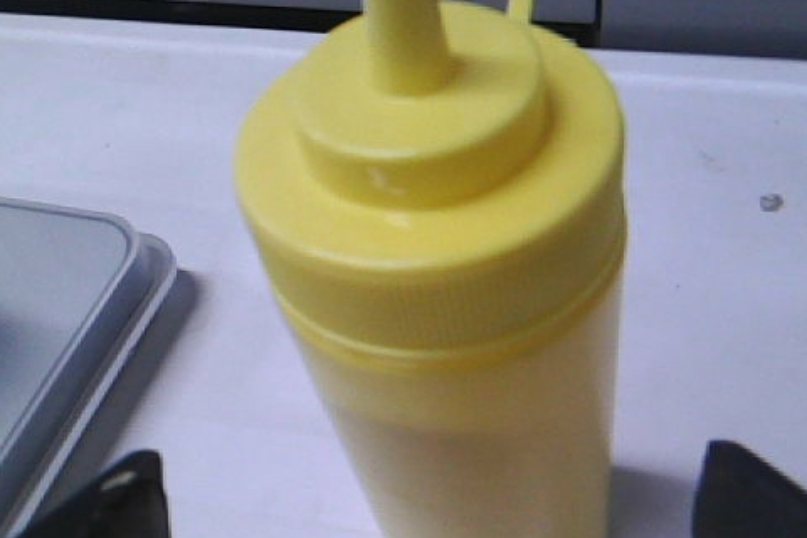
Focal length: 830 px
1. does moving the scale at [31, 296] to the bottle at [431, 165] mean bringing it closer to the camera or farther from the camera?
closer
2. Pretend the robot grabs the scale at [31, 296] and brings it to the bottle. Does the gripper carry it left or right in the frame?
right
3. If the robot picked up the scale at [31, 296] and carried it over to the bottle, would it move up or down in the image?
up
